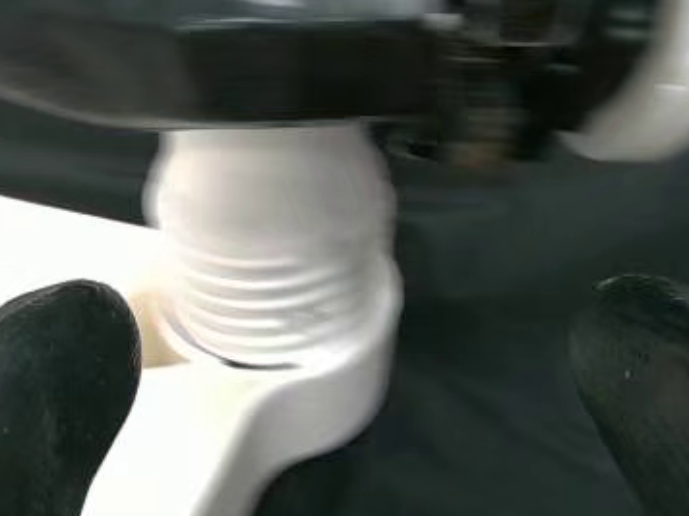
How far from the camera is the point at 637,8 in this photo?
4.22 inches

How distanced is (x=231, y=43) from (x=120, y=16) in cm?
1.4

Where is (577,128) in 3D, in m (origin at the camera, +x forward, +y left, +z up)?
(0.125, -0.036, 0.020)

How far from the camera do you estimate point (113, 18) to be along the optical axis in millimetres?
93

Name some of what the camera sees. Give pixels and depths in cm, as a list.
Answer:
- corner socket (322, 366): 17.0 cm

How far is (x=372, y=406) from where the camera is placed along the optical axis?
0.605 ft

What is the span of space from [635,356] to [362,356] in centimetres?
9.4

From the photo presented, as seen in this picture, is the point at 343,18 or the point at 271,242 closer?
the point at 343,18

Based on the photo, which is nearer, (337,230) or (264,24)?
(264,24)

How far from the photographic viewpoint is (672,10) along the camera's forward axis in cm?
10.8

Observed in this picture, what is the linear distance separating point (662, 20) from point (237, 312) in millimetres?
96

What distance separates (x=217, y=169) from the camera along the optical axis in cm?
14.2

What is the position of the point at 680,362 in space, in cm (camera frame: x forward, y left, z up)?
(7.8, -3.2, -1.0)

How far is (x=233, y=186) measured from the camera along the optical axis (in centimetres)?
14.5

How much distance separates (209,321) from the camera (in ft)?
0.549

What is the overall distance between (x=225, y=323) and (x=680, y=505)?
4.18 inches

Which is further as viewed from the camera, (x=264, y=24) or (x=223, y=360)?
(x=223, y=360)

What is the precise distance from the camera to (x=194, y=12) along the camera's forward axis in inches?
3.57
